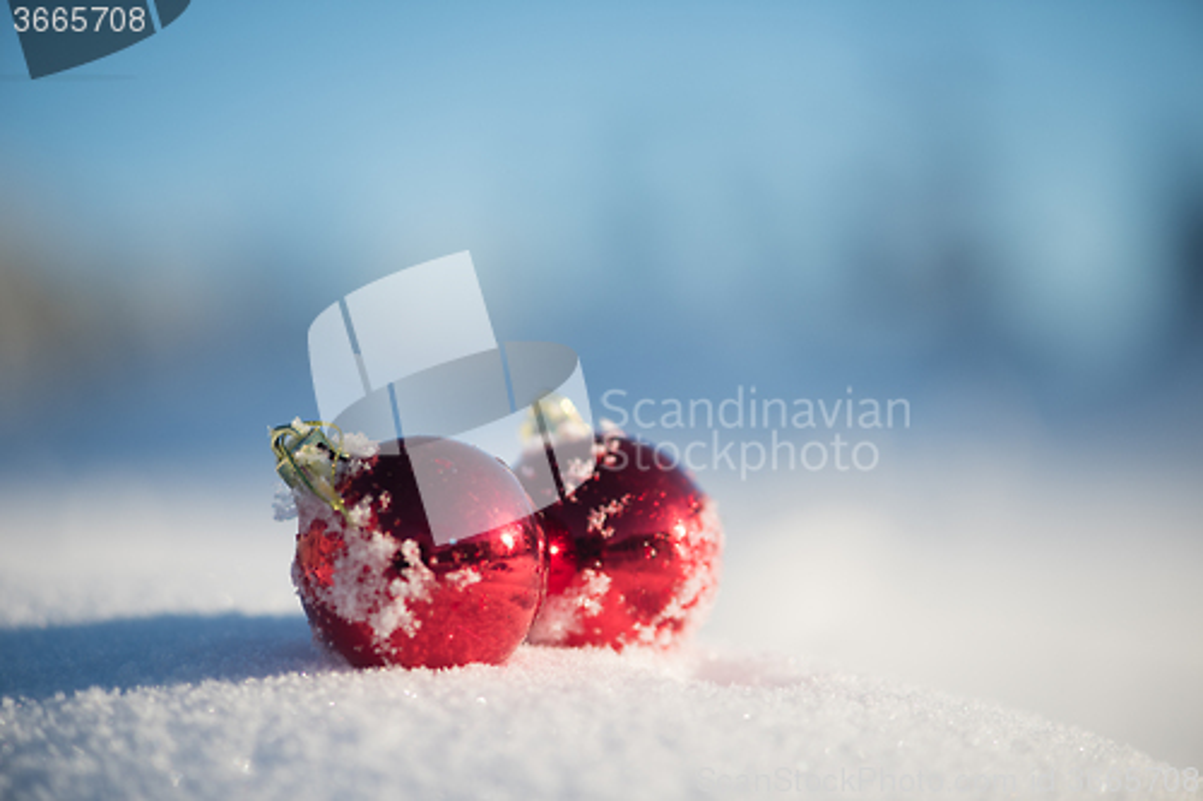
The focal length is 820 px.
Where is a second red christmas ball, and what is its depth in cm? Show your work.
Position in the image: (629, 554)
Edges: (597, 643), (660, 453)
Size in pixels = √((660 − 597)² + (643 − 453)²) = 200 px
Real size ≈ 5.4 cm
Depth = focal length × real size ÷ size in pixels = 820 × 5.4 ÷ 200 = 22.1 cm
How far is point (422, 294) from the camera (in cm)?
24.5
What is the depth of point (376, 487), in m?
0.187
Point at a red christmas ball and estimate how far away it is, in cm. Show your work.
Position in the image: (417, 571)
Edges: (297, 556), (544, 564)
Size in pixels = √((544 − 297)² + (564 − 556)²) = 247 px
Real size ≈ 5.6 cm
Depth = focal length × real size ÷ size in pixels = 820 × 5.6 ÷ 247 = 18.6 cm
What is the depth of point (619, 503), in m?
0.222
